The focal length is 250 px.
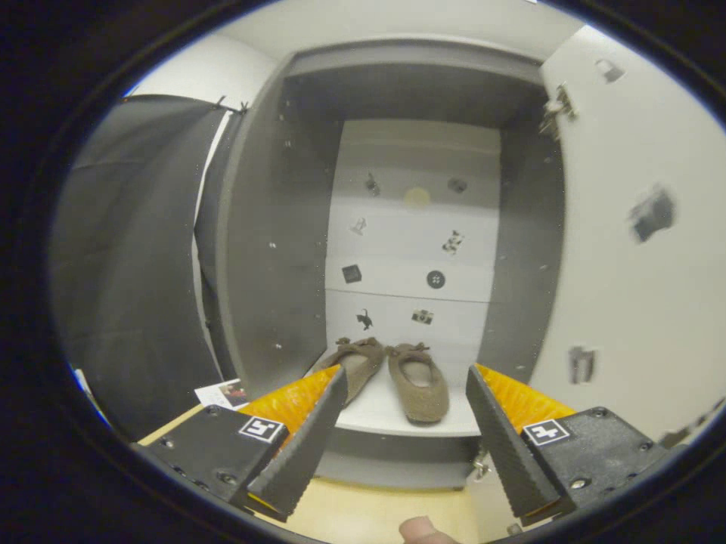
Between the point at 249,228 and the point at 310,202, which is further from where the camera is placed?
the point at 310,202

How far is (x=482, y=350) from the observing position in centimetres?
42.6

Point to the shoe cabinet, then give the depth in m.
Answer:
(277, 264), 0.342 m

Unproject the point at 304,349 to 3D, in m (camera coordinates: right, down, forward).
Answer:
(-0.113, 0.161, 0.430)

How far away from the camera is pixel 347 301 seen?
52.1 cm

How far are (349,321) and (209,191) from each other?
32.05 inches

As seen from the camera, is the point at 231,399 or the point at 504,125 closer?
the point at 504,125

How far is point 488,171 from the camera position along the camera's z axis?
0.426 metres

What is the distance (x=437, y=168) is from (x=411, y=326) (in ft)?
1.251

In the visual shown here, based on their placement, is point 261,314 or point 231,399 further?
point 231,399

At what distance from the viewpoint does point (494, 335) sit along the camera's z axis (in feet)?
1.220

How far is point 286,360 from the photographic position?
14.39 inches

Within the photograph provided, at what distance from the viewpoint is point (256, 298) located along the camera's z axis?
298 millimetres

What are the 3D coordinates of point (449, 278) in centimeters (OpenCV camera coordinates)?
(17.0, 1.4, 46.8)

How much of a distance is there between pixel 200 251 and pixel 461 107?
0.971 m

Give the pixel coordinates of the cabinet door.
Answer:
[640, 264]

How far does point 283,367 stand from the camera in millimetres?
358

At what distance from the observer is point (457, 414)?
0.977 feet

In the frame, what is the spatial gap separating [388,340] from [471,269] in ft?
0.802
